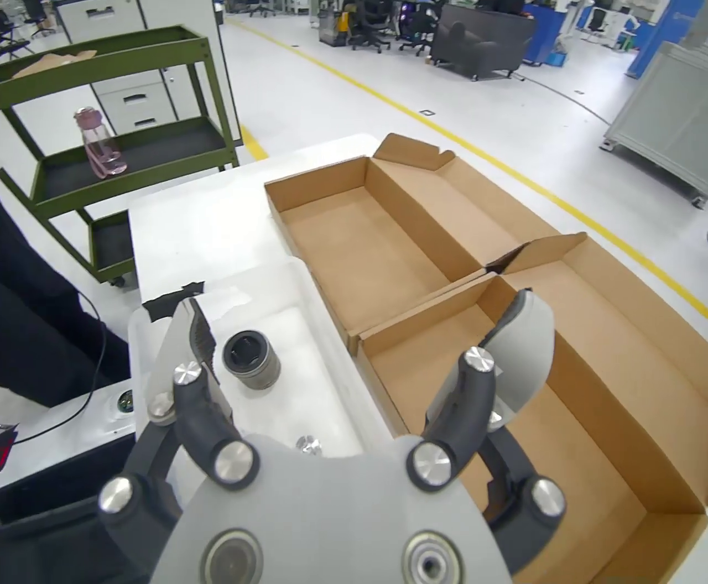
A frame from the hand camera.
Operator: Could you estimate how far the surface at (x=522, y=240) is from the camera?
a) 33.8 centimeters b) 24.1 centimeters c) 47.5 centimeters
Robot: c) 47.5 centimeters
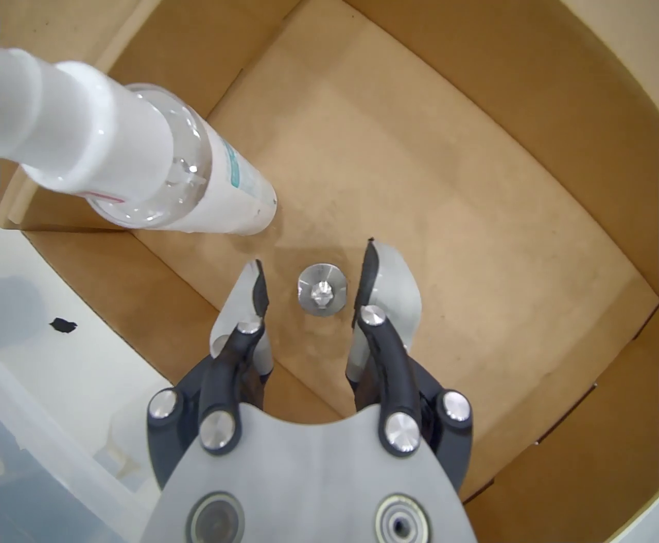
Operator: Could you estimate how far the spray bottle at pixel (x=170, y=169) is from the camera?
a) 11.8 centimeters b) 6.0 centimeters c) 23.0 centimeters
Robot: b) 6.0 centimeters
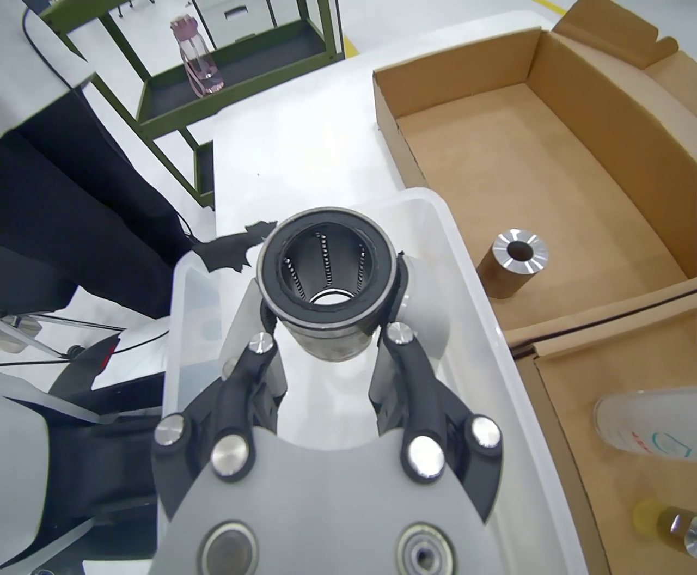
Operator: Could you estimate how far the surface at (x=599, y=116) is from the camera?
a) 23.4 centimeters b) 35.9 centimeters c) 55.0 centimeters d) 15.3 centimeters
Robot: a) 23.4 centimeters
